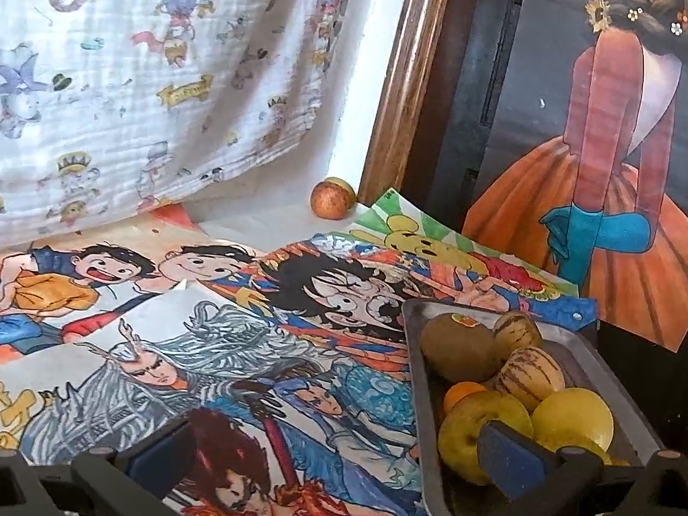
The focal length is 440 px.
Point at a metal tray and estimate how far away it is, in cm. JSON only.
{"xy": [636, 442], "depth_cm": 27.4}
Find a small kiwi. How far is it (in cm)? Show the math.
Position in the image: (457, 345)
Edge pixels: (421, 349), (494, 346)
Size in pixels = √((494 − 421)² + (349 − 346)²) = 73 px
Real size ≈ 5.4 cm
Distance = focal length × real size ÷ size in pixels = 440 × 5.4 ÷ 73 = 32.5 cm
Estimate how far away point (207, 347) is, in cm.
28.7
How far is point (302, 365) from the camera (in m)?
0.295
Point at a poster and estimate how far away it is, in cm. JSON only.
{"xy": [616, 162], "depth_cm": 74.2}
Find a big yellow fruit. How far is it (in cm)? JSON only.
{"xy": [576, 409], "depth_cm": 22.8}
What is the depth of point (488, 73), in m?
0.796
